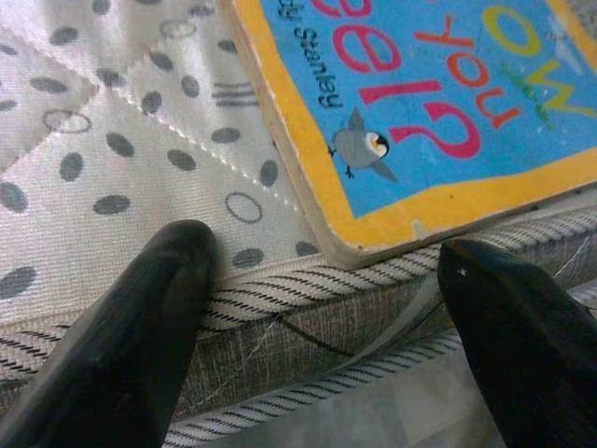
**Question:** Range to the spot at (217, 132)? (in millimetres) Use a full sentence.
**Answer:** The spot at (217, 132) has a depth from the camera of 119 mm.

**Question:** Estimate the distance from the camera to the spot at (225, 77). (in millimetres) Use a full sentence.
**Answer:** The spot at (225, 77) lies at roughly 128 mm from the camera.

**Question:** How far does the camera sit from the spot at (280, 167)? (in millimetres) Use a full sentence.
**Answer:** From the lens, the spot at (280, 167) is about 119 mm away.

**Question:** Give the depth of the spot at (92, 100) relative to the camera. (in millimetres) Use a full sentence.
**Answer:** The z-distance from the camera to the spot at (92, 100) is 113 mm.

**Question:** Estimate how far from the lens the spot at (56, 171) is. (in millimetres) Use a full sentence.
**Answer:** The spot at (56, 171) sits 102 mm from the camera.

